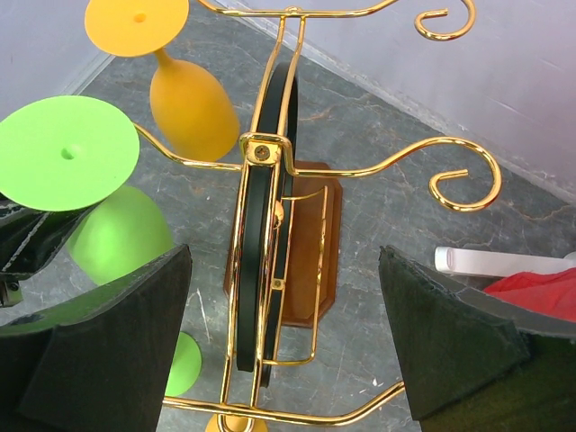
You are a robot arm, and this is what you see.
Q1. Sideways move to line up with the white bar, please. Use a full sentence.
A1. Taken left-right from the claw, the white bar is located 0.198 meters to the right.

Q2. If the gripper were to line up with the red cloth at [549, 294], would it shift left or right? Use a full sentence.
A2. Relative to the gripper, the red cloth is on the right.

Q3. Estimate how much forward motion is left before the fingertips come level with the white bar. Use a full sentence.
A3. The fingertips would draw even with the white bar after a forward move of 0.141 meters.

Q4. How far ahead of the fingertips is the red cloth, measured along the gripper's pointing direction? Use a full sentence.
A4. The red cloth lies ahead of the gripper tips, along the gripper axis, by 0.045 meters.

